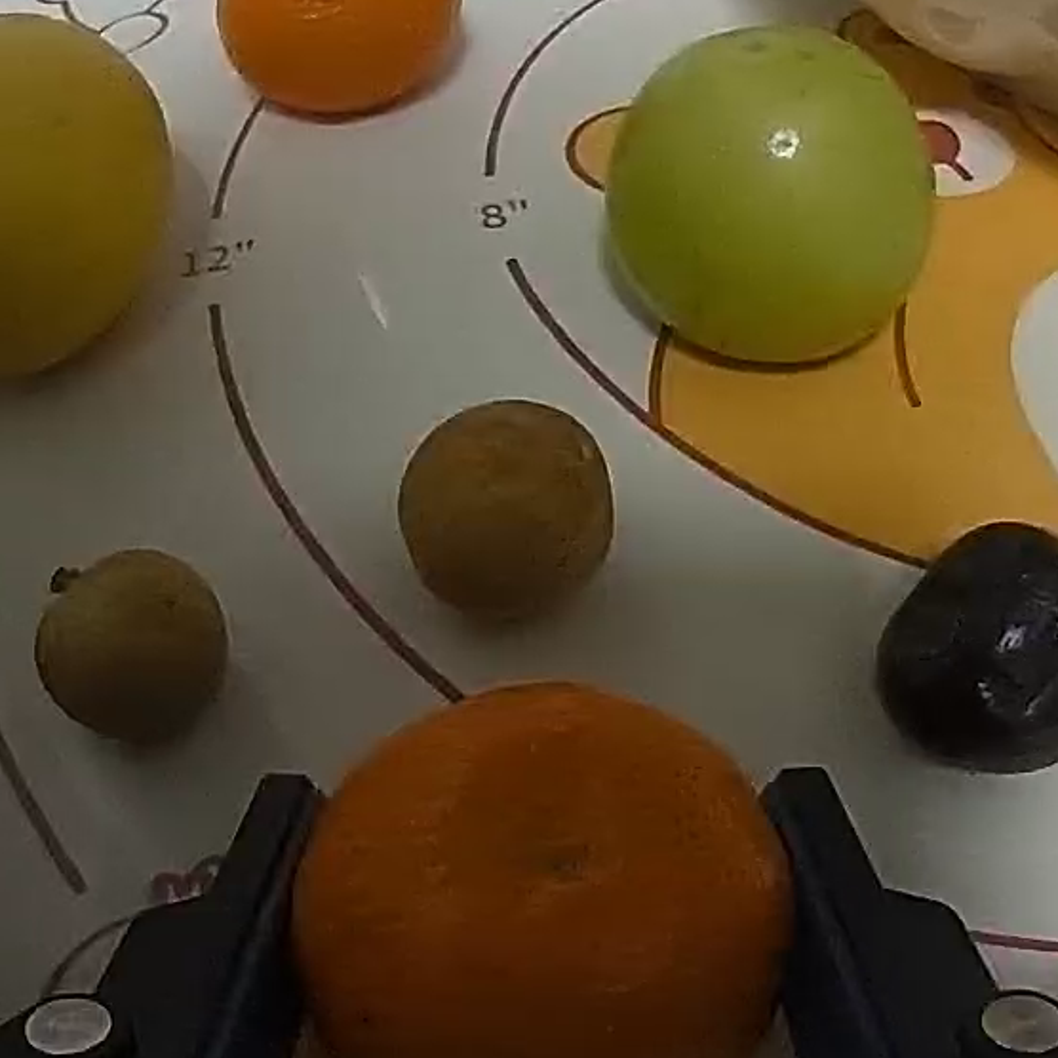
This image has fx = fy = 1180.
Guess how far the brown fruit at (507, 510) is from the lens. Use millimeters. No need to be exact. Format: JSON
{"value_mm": 134}
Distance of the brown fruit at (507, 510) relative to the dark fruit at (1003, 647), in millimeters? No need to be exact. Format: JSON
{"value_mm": 58}
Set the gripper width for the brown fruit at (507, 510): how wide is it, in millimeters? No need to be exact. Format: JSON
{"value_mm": 25}
